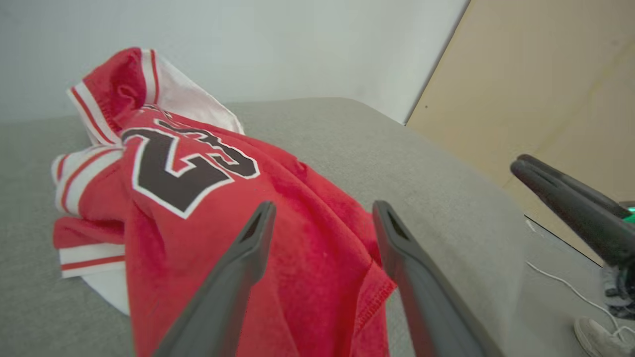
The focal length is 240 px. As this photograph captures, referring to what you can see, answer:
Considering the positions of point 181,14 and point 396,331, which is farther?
point 181,14

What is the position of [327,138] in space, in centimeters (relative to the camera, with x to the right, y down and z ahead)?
(1.6, -5.3, 37.1)

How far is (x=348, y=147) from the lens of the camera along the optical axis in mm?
363

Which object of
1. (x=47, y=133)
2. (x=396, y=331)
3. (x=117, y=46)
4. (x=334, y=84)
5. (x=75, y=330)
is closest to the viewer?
(x=75, y=330)

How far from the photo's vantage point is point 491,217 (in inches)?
13.08

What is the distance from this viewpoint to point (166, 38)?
0.429 meters

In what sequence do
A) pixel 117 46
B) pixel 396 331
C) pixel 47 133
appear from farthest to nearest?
pixel 117 46, pixel 47 133, pixel 396 331

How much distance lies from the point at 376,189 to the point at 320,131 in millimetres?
146

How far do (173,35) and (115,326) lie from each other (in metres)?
0.481

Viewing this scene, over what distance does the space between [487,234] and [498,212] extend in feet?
0.266

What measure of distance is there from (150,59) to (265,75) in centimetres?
43.8

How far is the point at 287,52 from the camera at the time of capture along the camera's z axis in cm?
62.6

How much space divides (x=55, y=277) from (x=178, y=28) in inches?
17.99

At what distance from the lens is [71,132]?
25.5 cm

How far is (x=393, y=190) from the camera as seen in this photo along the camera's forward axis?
11.84 inches

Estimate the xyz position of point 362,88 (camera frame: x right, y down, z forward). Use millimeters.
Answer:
(182, -333, 954)

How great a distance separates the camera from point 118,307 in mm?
125

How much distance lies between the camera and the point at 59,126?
266 mm

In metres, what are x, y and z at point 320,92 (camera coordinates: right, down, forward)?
(0.012, -0.265, 0.800)

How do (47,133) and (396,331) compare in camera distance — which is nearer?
(396,331)

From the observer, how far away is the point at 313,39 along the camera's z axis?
65.7 cm

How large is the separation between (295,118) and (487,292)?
339 millimetres
